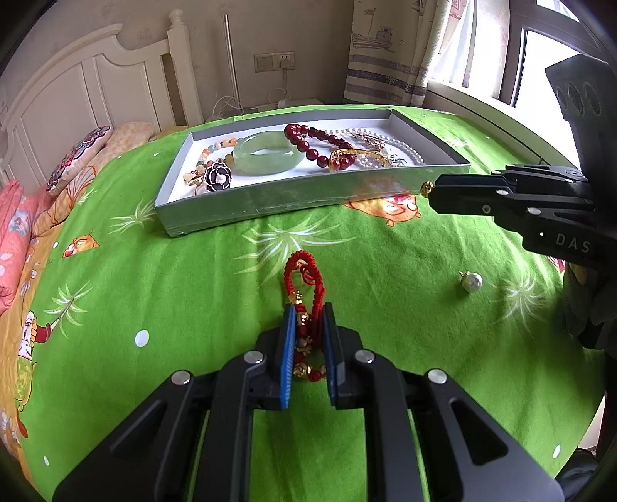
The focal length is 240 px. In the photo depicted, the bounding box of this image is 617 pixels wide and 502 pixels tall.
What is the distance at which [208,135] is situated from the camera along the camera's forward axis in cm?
26.5

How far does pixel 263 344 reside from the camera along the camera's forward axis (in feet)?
0.297

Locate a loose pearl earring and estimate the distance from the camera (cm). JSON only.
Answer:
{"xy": [471, 282], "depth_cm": 12.9}

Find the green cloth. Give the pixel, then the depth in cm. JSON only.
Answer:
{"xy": [154, 294], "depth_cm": 14.0}

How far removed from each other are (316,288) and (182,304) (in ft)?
0.283

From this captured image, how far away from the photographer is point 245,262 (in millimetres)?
156

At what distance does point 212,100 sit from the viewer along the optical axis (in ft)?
2.685

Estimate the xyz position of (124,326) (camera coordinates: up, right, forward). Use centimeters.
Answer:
(-5.0, -12.7, 12.2)

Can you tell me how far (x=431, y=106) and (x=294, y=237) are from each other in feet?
2.158

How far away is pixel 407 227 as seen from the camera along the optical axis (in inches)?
6.86

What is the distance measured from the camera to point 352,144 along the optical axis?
265 mm

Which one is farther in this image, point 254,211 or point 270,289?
point 254,211

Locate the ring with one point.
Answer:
(426,189)

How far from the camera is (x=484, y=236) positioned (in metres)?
0.167

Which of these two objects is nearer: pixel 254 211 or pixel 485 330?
pixel 485 330

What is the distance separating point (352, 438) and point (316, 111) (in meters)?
0.338

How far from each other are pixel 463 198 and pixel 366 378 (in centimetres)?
11.1

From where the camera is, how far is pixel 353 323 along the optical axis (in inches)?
5.00

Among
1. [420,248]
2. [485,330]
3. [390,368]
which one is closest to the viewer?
[390,368]

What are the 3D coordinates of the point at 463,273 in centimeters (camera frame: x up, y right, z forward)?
(-1.4, 11.2, 14.4)
